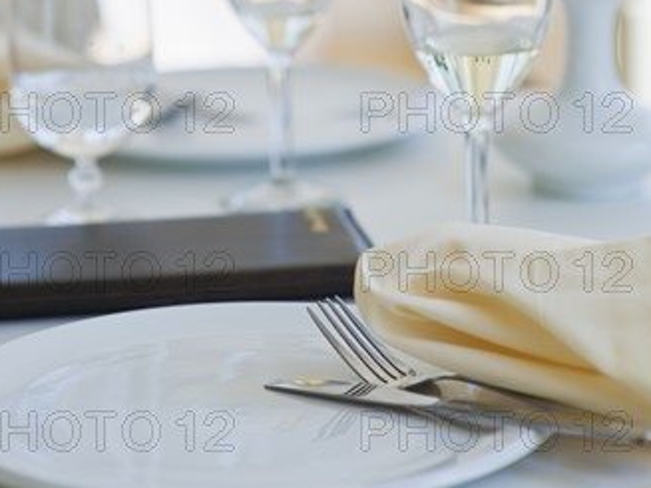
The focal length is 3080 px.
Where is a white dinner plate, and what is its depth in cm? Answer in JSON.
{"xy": [243, 114], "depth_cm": 199.9}
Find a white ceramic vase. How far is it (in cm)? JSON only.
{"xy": [588, 110], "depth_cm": 179.3}
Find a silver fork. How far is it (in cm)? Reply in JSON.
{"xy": [446, 383], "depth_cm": 141.8}
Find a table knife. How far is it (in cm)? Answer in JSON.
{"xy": [472, 407], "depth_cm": 138.4}
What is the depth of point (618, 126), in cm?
177.6
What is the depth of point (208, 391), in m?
1.421
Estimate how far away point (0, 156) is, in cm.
190.2
